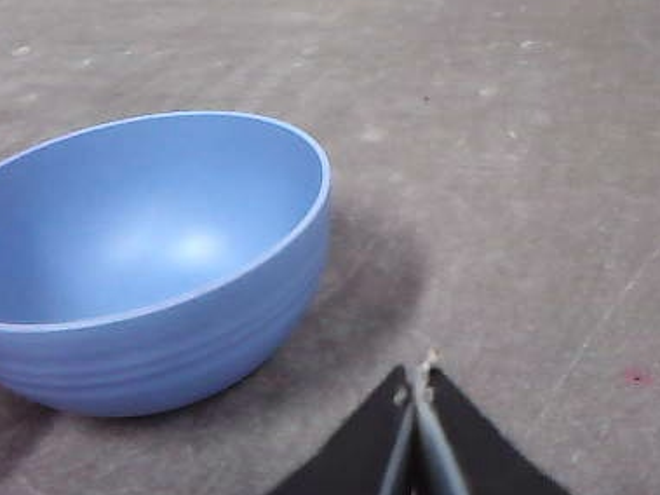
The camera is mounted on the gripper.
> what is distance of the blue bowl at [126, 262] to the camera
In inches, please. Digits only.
14.4
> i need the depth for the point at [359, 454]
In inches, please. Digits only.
3.8
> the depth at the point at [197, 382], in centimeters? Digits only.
27.6
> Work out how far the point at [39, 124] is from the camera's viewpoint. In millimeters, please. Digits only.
554
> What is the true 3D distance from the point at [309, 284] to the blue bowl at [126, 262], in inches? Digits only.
4.4
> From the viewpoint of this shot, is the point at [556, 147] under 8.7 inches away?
no
